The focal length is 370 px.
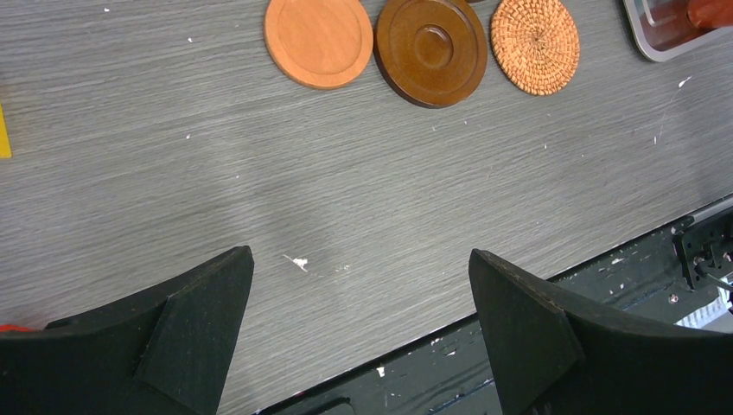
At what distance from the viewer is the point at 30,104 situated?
247 mm

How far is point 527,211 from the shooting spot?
14.60 inches

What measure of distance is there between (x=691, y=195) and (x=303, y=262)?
1.541 ft

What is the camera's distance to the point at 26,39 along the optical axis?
247mm

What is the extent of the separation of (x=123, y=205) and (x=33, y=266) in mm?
66

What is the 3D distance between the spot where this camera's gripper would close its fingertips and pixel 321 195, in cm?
16.4

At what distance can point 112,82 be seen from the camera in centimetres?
26.2

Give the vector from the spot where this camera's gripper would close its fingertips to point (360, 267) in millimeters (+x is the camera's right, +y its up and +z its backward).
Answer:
(-2, -32, -167)

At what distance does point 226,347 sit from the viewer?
0.398 ft

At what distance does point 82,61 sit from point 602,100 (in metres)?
0.479

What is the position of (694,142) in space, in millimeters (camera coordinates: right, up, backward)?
(400, 80, -450)

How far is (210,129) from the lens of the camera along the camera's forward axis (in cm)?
28.2

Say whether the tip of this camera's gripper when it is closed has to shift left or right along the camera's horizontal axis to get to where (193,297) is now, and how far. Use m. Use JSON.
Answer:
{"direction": "left", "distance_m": 0.042}

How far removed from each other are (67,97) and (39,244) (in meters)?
0.102

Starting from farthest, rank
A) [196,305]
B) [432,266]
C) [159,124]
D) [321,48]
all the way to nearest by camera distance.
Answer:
[432,266] → [321,48] → [159,124] → [196,305]

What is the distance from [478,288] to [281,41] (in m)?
0.250

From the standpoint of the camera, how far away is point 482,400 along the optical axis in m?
0.349

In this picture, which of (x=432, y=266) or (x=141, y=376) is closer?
(x=141, y=376)

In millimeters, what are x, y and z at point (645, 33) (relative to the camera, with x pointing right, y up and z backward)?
(319, 200, -422)

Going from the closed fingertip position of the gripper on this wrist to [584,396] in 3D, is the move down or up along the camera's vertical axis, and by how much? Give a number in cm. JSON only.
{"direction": "down", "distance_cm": 1.8}

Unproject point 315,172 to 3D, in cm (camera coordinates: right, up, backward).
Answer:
(-4.1, 2.9, -30.6)

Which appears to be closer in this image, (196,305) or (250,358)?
(196,305)

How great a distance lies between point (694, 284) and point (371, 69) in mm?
445

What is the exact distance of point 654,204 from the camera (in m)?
0.427

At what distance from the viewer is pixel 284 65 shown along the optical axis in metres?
0.294

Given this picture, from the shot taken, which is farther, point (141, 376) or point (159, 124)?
point (159, 124)

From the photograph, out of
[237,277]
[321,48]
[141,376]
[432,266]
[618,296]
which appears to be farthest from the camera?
[618,296]
